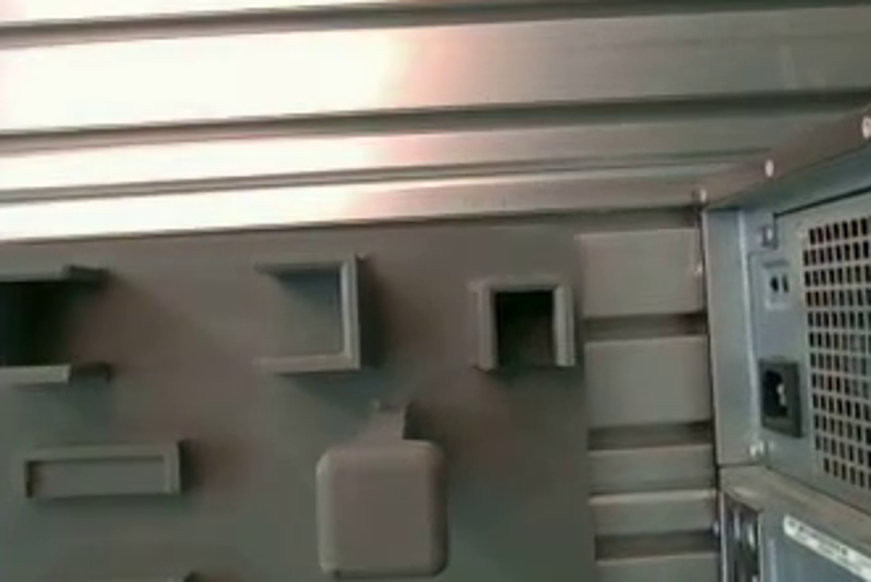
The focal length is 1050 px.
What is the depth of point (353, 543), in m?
0.234
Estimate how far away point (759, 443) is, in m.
0.362
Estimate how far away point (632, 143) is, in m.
0.385
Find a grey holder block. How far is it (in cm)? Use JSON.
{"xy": [519, 312], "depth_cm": 36.2}
